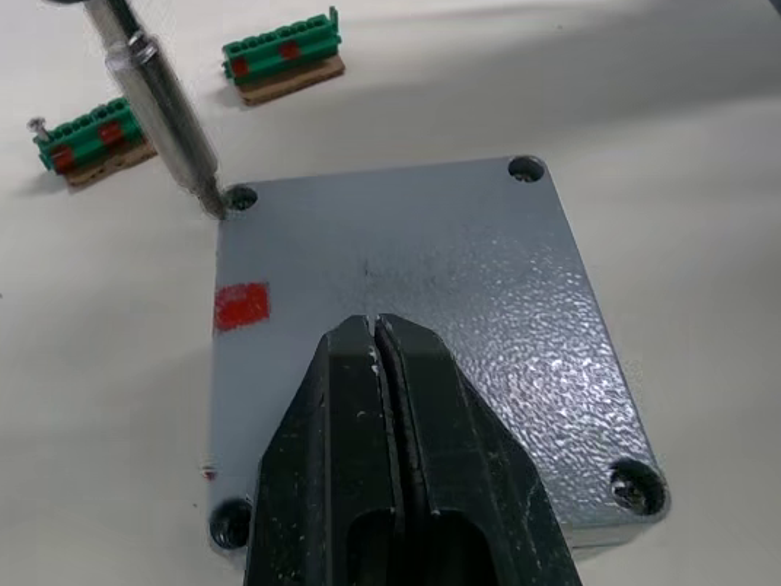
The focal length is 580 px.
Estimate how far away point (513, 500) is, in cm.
6.0
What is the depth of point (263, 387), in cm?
9.6
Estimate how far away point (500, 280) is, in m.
0.108
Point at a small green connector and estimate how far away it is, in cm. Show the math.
Position in the image: (263, 56)
Edge pixels: (225, 69), (336, 29)
Apparent span = sqrt((336 - 225)^2 + (69 - 29)^2) = 118 px
Actual span: about 4.3 cm
Depth = focal length * actual span / apparent span = 580 * 4.3 / 118 = 21.1 cm
